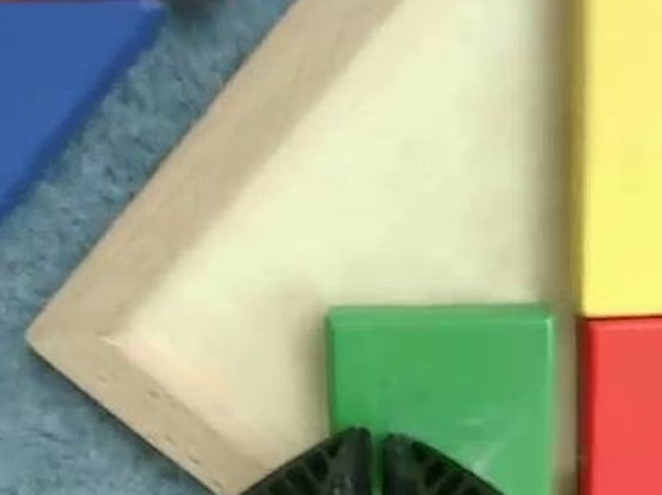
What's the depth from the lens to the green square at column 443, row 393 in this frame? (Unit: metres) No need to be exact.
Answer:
0.11
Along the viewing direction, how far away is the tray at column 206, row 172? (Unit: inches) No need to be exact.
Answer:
5
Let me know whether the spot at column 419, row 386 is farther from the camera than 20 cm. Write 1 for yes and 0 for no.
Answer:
0
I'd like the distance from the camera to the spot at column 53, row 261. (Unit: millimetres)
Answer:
127
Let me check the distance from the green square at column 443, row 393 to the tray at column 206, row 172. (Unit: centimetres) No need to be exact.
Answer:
5
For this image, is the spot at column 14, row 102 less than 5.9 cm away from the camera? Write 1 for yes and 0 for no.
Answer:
0
